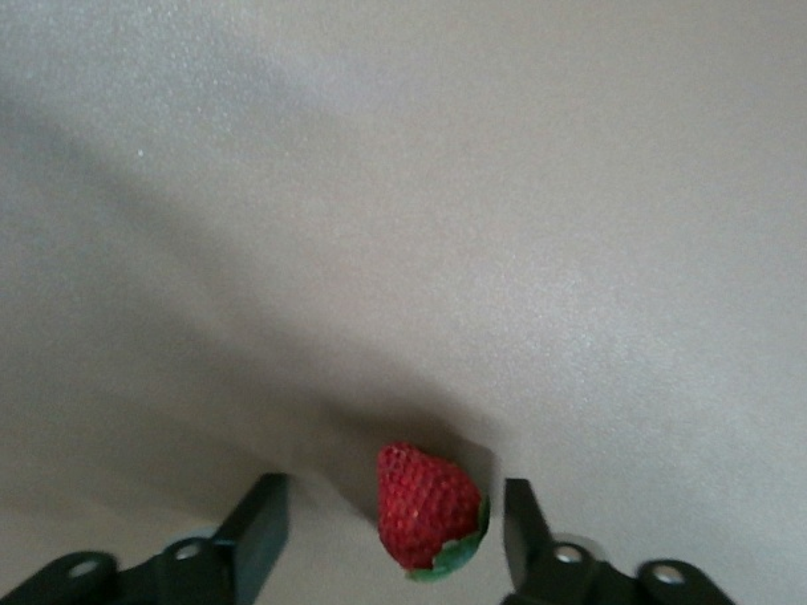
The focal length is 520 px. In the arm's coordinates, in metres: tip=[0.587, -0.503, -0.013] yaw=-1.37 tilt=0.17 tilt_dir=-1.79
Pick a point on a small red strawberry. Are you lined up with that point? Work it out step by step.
Small red strawberry: at (432, 510)
Going straight down, the gripper lands at: (396, 518)
Gap right in the picture ≈ 0.007 m
Gap up in the picture ≈ 0.017 m
Picture right, in the arm's axes = (cos(yaw), sin(yaw)) = (cos(-1.37), sin(-1.37)) = (0.199, -0.980)
Picture up, in the arm's axes = (-sin(yaw), cos(yaw)) = (0.980, 0.199)
Move = gap right * picture right + gap up * picture up = 0.007 * (0.199, -0.980) + 0.017 * (0.980, 0.199) = (0.018, -0.003) m
Goal = tip + move = (0.587, -0.503) + (0.018, -0.003) = (0.605, -0.506) m
Length of the move = sqrt(0.018^2 + (-0.003)^2) = 0.018 m
Lined up (within 0.02 m)? 0.018 < 0.02, so yes
